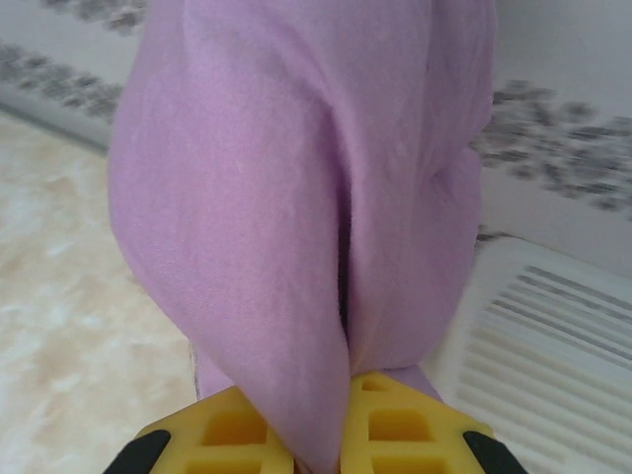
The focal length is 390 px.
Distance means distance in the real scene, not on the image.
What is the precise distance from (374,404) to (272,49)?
2.59 inches

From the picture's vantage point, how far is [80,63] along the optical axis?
14.07 inches

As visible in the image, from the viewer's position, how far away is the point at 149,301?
0.38 metres

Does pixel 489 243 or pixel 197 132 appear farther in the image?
pixel 489 243

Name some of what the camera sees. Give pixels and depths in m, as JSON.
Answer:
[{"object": "long pants", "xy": [296, 197], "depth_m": 0.062}]

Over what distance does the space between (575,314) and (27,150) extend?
612 millimetres

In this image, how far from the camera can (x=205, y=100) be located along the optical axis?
0.212ft

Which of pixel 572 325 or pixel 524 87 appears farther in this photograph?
pixel 572 325

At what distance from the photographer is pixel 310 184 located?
2.47 inches

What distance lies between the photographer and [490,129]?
247 mm

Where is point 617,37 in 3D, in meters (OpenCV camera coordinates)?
(0.141, -0.095, 0.179)

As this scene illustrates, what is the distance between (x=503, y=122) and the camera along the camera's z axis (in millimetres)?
239

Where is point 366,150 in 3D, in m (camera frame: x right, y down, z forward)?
(0.009, -0.016, 0.067)

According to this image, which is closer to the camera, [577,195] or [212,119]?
[212,119]

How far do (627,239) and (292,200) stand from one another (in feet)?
1.04

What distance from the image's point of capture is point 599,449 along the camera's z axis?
348 mm

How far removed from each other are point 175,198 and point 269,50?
1.17 inches

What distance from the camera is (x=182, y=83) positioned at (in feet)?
0.22
